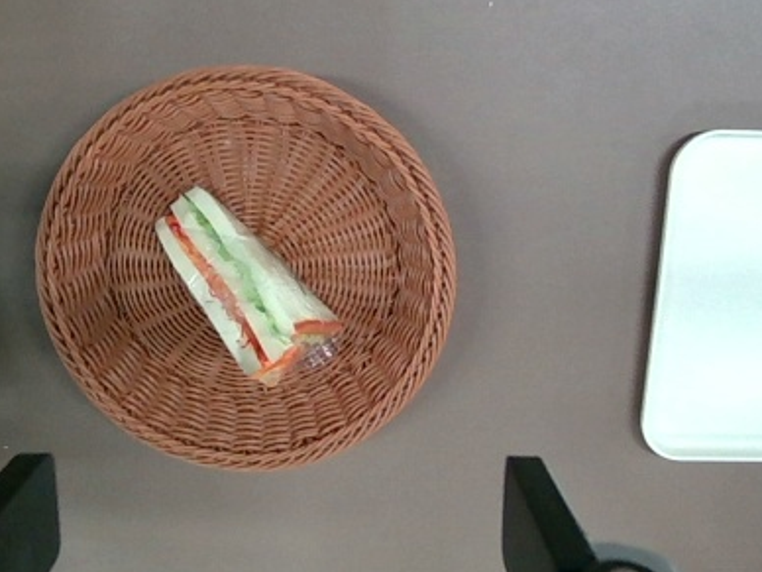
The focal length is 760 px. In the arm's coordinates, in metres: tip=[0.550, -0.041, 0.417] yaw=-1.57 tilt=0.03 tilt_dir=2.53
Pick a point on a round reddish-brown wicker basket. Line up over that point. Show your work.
Round reddish-brown wicker basket: at (101, 213)
Going straight down, the gripper lands at: (332, 191)
Gap right in the image ≈ -0.167 m
Gap up in the image ≈ -0.014 m
Image right, in the arm's axes = (cos(yaw), sin(yaw)) = (cos(-1.57), sin(-1.57)) = (0.001, -1.000)
Image up, in the arm's axes = (-sin(yaw), cos(yaw)) = (1.000, 0.001)
Move = gap right * image right + gap up * image up = -0.167 * (0.001, -1.000) + (-0.014) * (1.000, 0.001) = (-0.014, 0.167) m
New position = tip + move = (0.550, -0.041) + (-0.014, 0.167) = (0.536, 0.126) m
Distance to move = sqrt((-0.014)^2 + 0.167^2) = 0.168 m
Lined up to begin with (within 0.02 m)? 0.168 >= 0.02, so no
